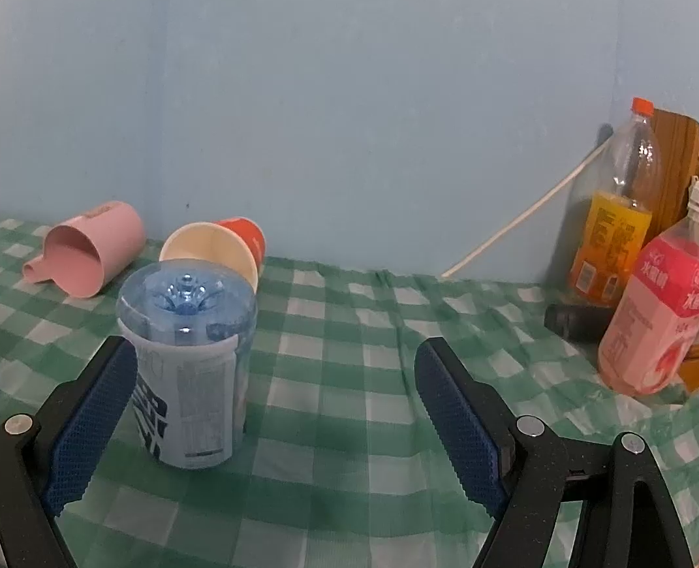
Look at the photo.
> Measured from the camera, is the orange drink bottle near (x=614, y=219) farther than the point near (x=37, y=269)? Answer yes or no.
yes
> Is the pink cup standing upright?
No, the pink cup is lying on its side.
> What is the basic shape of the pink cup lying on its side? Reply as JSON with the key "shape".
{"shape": "cylinder"}
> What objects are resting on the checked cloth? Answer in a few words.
Plastic bottles, cups, a thin stick and a dark cylindrical object
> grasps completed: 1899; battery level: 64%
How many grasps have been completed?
1899 grasps have been completed.
